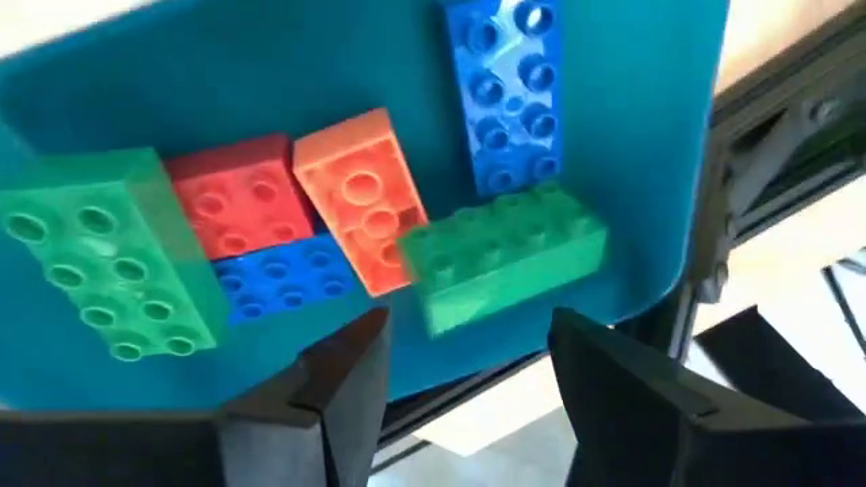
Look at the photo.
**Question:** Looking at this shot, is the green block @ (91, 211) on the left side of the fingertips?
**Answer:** yep

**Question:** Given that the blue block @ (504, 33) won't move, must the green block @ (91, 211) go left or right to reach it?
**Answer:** right

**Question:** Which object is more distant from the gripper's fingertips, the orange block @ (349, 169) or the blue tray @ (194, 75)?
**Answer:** the blue tray

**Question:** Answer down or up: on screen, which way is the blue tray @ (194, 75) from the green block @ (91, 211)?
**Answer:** up

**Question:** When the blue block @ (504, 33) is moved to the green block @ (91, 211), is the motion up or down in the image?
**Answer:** down

